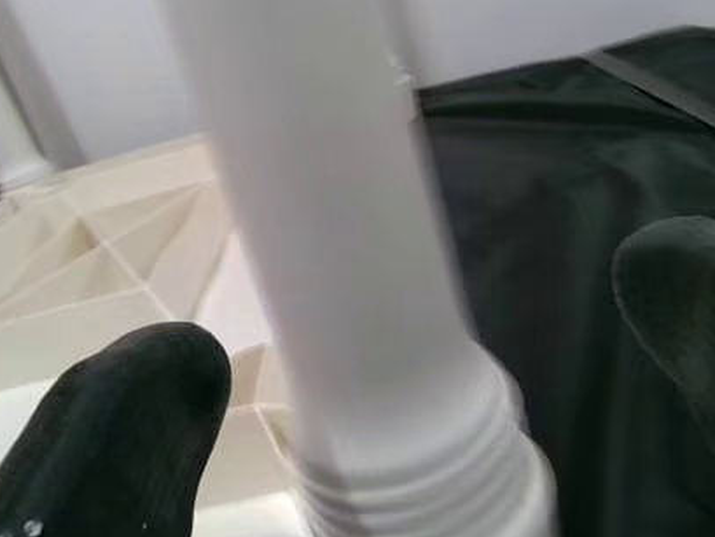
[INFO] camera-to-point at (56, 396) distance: 7.6 centimetres.
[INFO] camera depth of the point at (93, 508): 6.7 centimetres.
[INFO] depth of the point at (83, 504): 6.6 centimetres.
